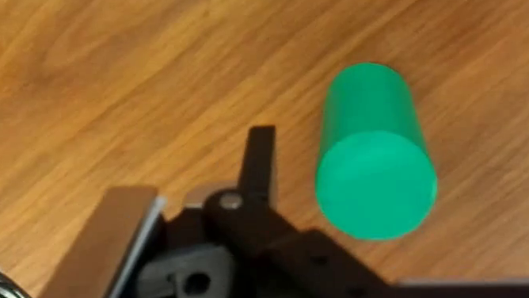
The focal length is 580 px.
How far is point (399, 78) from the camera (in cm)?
18.7
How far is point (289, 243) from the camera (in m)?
0.096
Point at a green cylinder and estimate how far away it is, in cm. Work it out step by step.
Position in the image: (374, 166)
Endpoints: (320, 151), (427, 151)
Size in pixels = 427 - 320 = 107 px
Real size: about 2.6 cm
Distance = focal length * real size / size in pixels = 580 * 2.6 / 107 = 14.1 cm
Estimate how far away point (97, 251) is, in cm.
10.0
